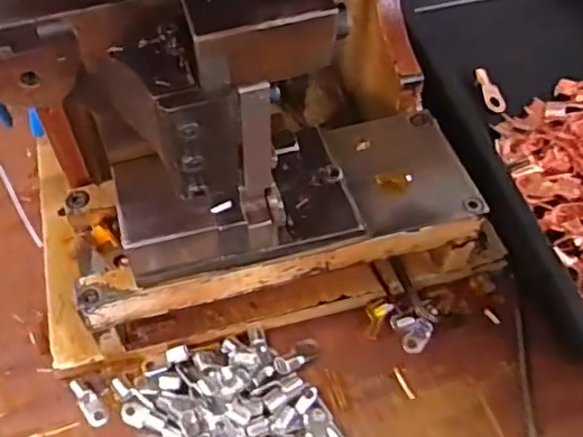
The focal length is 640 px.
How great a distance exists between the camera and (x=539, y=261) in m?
0.39

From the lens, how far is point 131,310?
0.36 meters

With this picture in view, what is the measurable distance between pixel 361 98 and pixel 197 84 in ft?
0.89

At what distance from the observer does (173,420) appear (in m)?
0.38

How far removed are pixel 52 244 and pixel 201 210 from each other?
0.548 ft

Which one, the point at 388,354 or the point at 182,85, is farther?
the point at 388,354

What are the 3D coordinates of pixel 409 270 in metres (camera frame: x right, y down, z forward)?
(0.077, 0.034, 0.446)

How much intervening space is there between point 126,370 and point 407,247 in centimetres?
19.1

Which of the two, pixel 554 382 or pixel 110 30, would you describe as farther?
pixel 554 382

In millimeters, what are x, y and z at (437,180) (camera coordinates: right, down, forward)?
(85, -23, 390)

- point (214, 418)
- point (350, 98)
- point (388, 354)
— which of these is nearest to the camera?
point (214, 418)

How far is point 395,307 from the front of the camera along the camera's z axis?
419 mm

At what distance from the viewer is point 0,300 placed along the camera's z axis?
0.43 m

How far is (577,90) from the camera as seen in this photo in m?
0.52

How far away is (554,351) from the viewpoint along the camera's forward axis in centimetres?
41.0

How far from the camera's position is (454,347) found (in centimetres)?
41.6

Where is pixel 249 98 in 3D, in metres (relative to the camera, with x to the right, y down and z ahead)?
(-0.017, -0.049, 0.255)

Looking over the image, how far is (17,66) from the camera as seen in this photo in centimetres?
26.1

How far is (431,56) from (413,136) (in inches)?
3.89

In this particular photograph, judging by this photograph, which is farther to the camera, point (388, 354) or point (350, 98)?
point (350, 98)

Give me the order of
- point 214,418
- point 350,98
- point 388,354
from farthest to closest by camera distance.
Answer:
point 350,98
point 388,354
point 214,418

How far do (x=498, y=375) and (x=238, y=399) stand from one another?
0.508ft

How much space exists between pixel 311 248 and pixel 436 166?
3.79 inches
